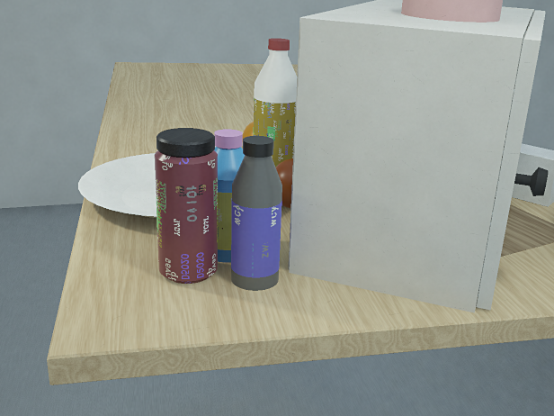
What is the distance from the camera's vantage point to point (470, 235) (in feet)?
1.99

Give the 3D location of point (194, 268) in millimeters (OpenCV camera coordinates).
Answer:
(-83, 61, 657)

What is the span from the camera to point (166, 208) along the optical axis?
25.03 inches

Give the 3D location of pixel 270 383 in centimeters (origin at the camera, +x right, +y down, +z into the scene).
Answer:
(-2.0, 52.0, 191.6)

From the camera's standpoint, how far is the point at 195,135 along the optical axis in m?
0.63

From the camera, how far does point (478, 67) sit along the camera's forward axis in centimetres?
55.2

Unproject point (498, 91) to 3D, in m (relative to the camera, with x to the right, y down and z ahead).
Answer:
(0.192, -0.101, 0.552)

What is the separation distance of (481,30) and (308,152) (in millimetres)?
197

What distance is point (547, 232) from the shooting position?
0.82m

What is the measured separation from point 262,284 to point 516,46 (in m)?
0.33

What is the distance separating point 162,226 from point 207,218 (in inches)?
1.80

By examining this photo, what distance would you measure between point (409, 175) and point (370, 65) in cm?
10.9

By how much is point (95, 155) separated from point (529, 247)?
0.67 meters

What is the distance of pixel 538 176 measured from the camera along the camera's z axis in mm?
588

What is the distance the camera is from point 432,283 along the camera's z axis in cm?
63.7

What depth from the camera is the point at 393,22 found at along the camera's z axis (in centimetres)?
59.9

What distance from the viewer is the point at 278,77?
0.90m
